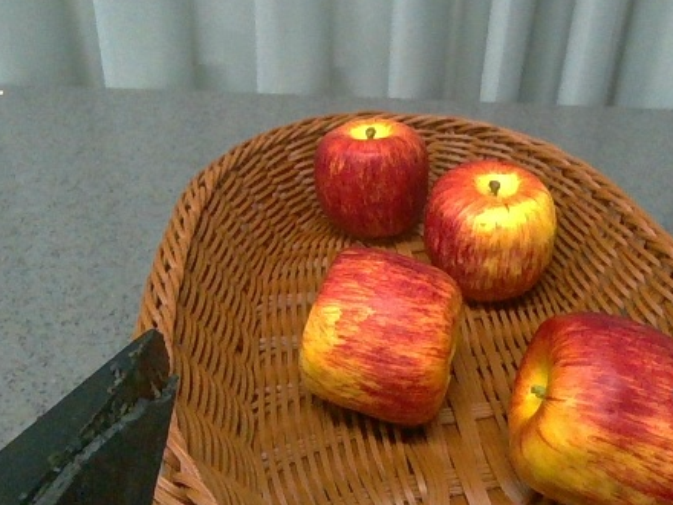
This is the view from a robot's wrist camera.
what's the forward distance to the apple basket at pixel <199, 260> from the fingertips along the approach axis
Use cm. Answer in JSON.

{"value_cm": 16.6}

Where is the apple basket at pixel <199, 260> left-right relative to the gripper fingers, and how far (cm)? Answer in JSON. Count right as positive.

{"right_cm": -8.5}

